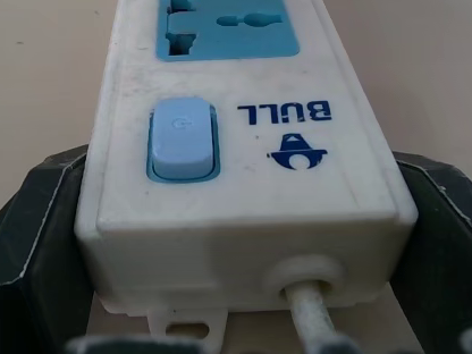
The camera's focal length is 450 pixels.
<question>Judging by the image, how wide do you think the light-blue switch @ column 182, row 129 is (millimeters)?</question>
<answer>Roughly 10 mm</answer>
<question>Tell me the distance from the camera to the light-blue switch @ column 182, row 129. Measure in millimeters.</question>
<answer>Roughly 76 mm</answer>
